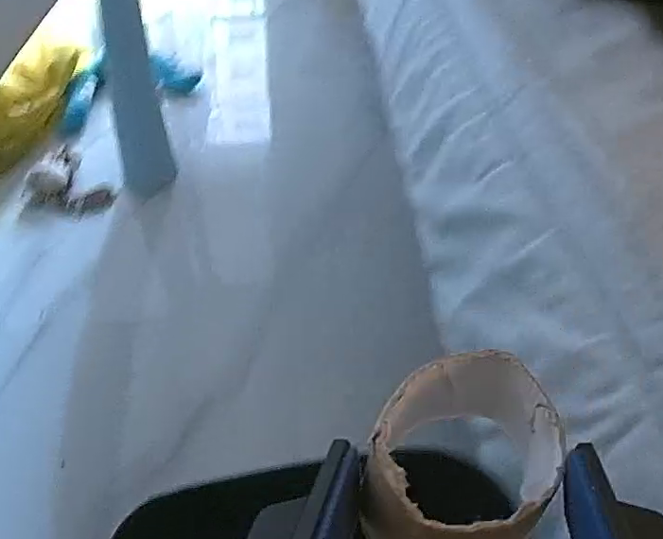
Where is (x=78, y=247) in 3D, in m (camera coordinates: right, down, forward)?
(-0.363, -0.036, 0.774)

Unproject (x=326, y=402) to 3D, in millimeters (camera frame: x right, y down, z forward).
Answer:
(-7, 144, 624)

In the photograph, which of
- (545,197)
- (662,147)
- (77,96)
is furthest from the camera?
(77,96)

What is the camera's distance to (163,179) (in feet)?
2.78

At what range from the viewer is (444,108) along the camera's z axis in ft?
1.42

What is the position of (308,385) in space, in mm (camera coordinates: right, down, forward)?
(-27, 127, 638)

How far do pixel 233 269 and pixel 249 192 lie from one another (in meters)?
0.15

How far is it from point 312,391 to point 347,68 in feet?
2.24

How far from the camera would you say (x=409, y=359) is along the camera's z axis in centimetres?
65.9

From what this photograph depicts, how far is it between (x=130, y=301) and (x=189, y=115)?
1.305ft

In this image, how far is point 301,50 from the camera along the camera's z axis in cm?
112.5

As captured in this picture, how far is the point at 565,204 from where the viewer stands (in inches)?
10.73

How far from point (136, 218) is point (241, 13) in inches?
26.56

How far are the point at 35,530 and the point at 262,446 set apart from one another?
276mm

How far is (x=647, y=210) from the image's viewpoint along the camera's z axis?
0.22m

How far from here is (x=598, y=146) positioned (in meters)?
0.25

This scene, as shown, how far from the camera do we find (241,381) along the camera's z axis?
64.2cm

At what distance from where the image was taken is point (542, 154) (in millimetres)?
297

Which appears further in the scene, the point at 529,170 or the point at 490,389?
the point at 529,170

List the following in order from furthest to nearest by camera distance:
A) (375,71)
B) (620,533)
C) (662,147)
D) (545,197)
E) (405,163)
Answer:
1. (375,71)
2. (405,163)
3. (545,197)
4. (662,147)
5. (620,533)

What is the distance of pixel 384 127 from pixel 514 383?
0.86 meters

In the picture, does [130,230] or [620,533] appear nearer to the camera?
[620,533]
